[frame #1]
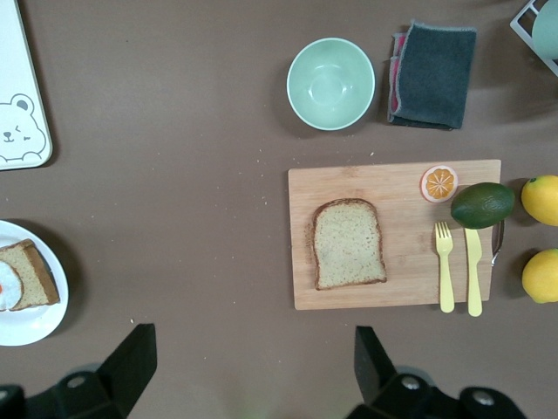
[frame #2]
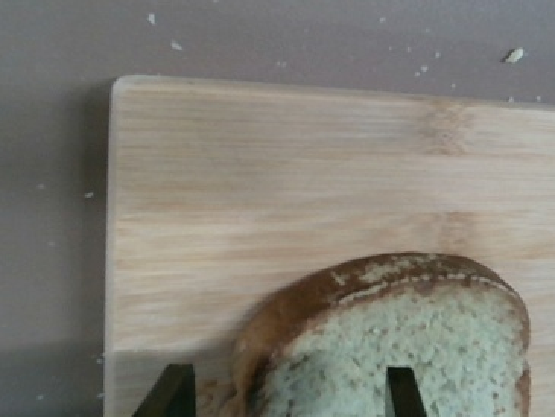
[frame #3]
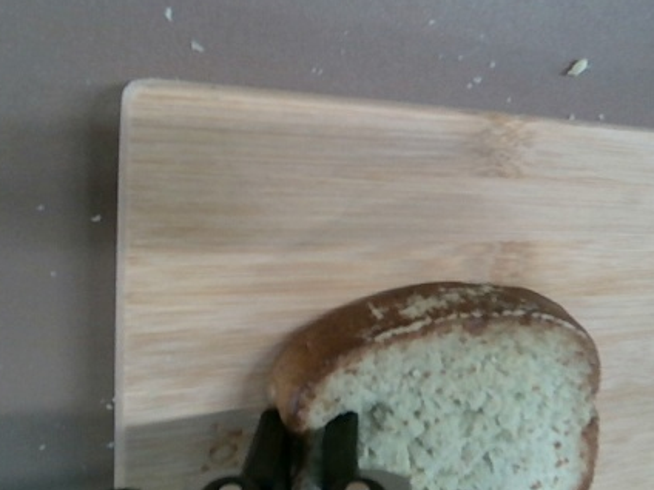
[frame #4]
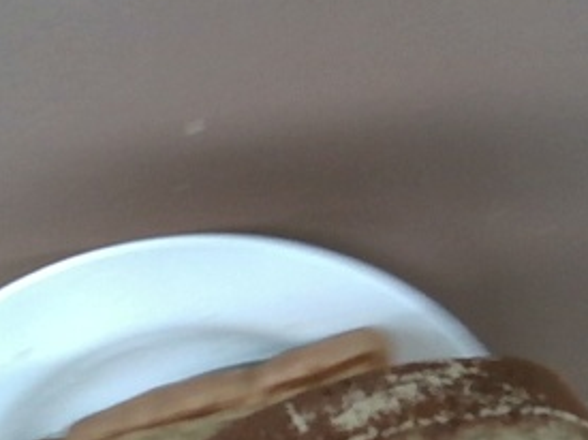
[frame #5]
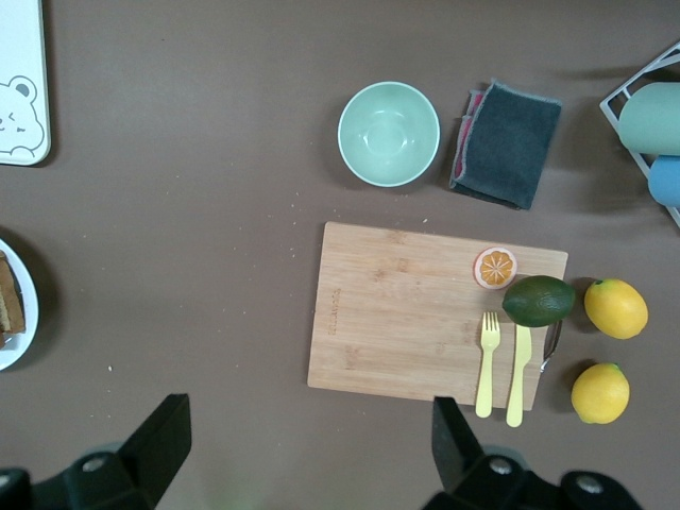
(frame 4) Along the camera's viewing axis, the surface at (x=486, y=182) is 27.5 centimetres out.
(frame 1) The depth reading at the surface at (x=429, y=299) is 56.8 centimetres.
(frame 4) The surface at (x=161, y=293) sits 24.0 centimetres from the camera.
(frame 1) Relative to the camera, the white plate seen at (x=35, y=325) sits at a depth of 58.5 centimetres.
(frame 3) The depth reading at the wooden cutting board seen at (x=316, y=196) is 15.0 centimetres.
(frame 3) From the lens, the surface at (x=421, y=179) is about 15.8 centimetres away.
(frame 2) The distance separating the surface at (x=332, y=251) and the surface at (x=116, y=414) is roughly 7.9 centimetres.
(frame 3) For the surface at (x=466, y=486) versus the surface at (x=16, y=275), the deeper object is the surface at (x=466, y=486).
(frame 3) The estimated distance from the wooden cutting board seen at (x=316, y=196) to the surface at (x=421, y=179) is 3.0 centimetres.
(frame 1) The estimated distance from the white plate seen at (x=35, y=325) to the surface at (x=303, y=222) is 50.3 centimetres.
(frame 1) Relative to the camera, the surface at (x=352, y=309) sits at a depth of 58.8 centimetres.
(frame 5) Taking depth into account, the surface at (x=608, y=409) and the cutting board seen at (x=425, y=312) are 27.4 centimetres apart.
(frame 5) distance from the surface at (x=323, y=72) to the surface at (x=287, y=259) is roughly 24.9 centimetres
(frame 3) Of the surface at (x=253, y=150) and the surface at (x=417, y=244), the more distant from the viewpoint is the surface at (x=417, y=244).
